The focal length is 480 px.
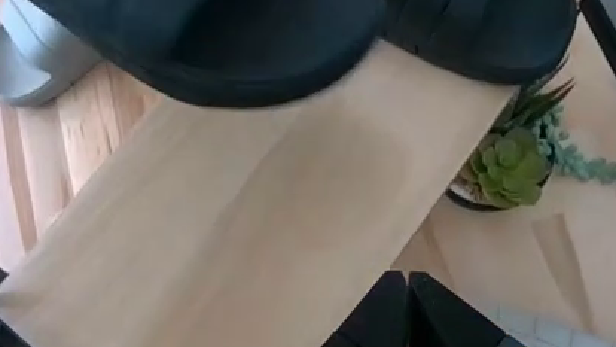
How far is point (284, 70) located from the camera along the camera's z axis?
0.632 ft

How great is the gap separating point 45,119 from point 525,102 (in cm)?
47.9

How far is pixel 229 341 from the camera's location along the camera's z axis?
29.1 cm

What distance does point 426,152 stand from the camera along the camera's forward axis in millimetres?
303

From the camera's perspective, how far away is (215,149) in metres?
0.33

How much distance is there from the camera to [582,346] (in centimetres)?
29.8

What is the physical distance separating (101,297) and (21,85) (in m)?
0.32

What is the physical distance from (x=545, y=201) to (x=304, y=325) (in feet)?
0.87

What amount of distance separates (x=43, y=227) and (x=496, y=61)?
0.45 metres

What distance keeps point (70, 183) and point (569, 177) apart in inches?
19.20

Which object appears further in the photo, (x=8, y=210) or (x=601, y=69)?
(x=8, y=210)

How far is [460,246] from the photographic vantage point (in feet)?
1.38

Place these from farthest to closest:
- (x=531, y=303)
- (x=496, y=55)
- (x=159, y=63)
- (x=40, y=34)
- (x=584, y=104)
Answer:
(x=40, y=34) → (x=584, y=104) → (x=531, y=303) → (x=496, y=55) → (x=159, y=63)

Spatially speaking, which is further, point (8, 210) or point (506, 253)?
point (8, 210)

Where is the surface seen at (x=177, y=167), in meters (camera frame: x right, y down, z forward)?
(-0.085, -0.003, 0.333)

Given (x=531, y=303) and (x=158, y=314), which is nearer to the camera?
(x=158, y=314)

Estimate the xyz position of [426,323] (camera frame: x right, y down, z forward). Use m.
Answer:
(0.020, 0.025, 0.078)

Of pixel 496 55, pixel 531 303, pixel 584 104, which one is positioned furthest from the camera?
pixel 584 104

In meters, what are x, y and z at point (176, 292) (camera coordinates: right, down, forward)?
(-0.081, 0.075, 0.308)

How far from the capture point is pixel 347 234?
0.30 m

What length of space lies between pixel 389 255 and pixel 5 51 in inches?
18.83

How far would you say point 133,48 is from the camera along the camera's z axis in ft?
0.62

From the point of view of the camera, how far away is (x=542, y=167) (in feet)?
1.19
